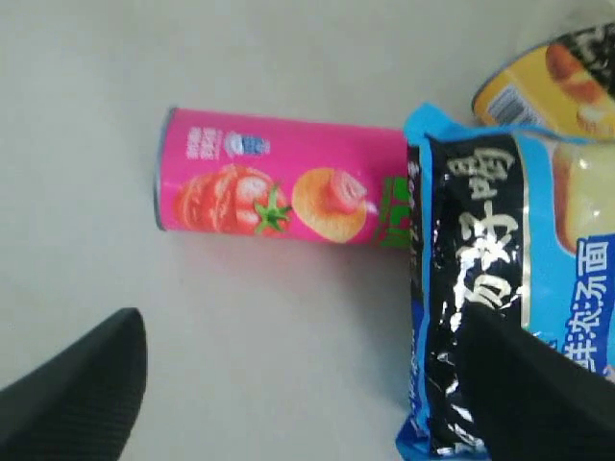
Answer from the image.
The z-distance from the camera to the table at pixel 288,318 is 255 mm.
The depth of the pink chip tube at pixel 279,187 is 224 mm.
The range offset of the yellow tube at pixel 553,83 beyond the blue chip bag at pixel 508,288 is 83 mm.
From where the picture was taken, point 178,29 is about 346 mm away.
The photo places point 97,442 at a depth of 93 mm.
